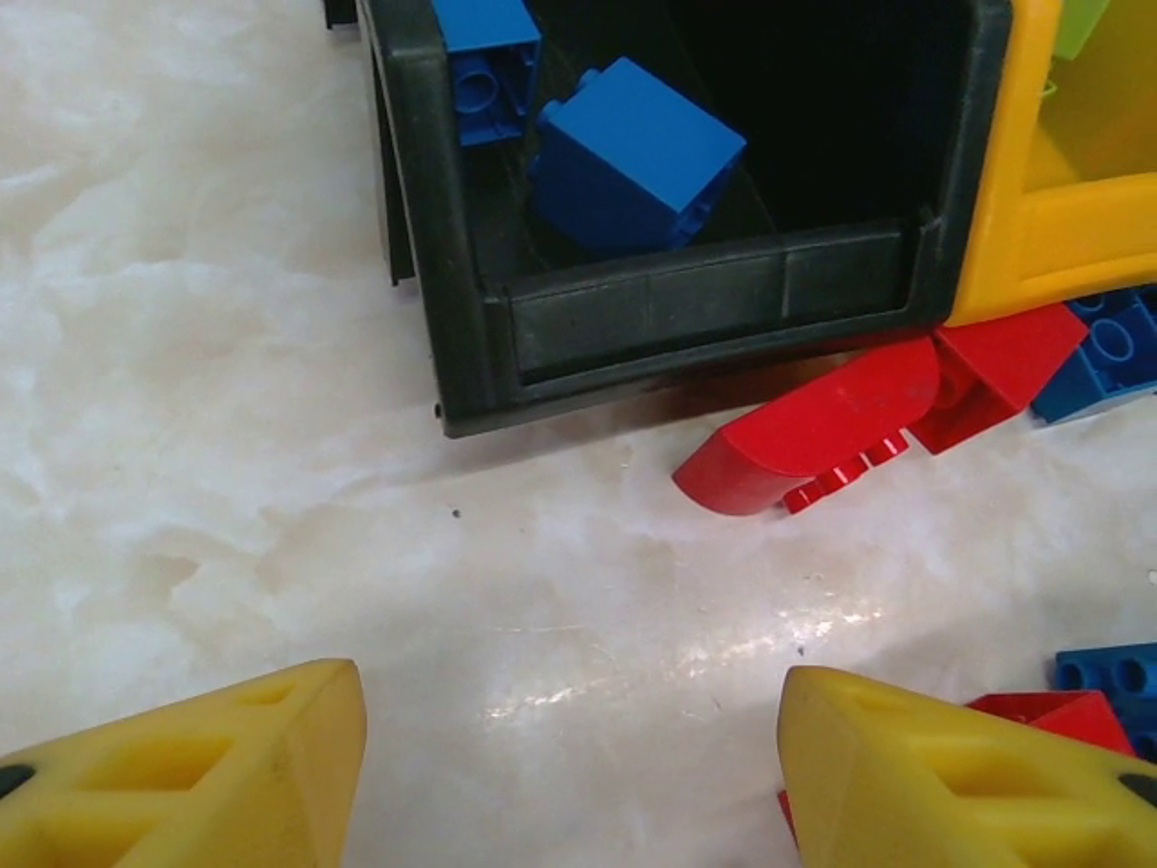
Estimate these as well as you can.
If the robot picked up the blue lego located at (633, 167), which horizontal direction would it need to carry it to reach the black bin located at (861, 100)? right
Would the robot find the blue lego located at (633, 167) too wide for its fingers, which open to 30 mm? Yes
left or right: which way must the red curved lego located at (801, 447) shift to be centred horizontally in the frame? left
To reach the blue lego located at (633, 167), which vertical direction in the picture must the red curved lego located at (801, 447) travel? up
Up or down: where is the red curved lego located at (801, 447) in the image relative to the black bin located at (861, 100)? down
